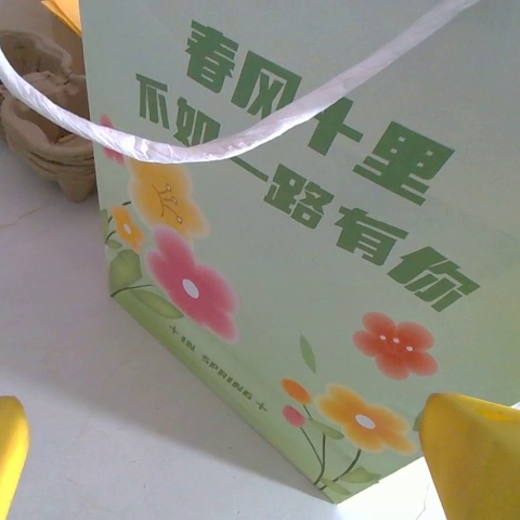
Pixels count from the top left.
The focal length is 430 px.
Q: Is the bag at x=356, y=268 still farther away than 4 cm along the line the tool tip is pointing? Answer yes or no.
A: yes
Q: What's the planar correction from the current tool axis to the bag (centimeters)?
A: right by 4.5, then up by 0.8
